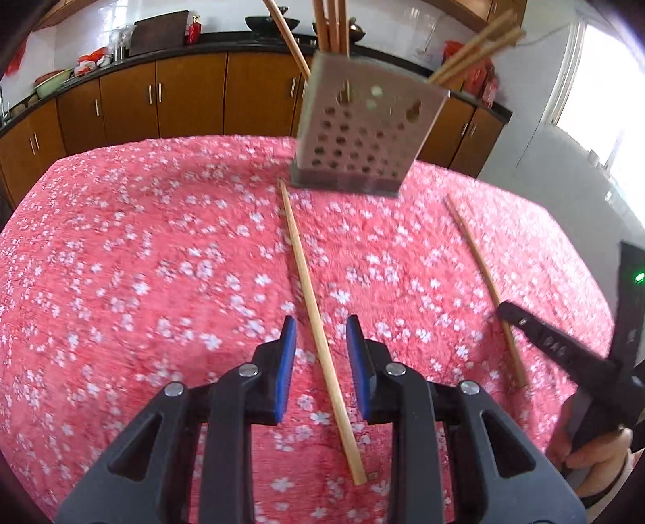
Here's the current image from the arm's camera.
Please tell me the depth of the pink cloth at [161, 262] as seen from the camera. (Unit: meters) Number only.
0.161
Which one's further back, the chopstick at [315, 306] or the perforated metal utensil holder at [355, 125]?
perforated metal utensil holder
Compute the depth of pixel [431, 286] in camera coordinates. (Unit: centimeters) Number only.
20.2
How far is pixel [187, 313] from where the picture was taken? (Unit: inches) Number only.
5.6
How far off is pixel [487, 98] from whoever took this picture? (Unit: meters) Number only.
1.204
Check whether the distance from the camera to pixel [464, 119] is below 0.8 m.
No
